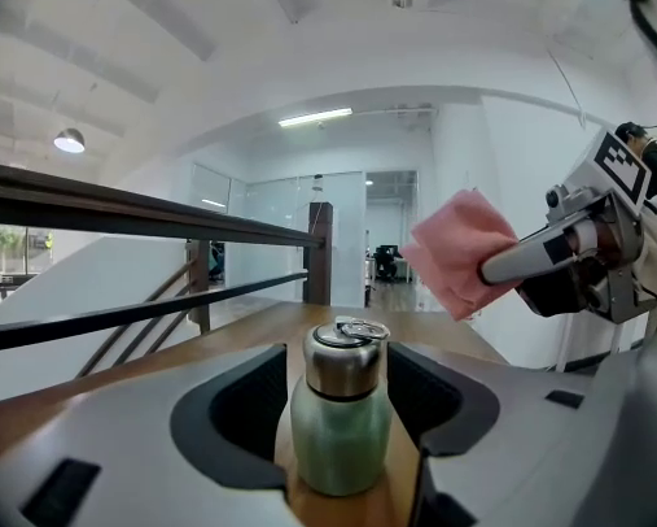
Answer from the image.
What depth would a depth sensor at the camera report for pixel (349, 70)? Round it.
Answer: That's 1.2 m.
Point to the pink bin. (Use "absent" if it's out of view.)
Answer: absent
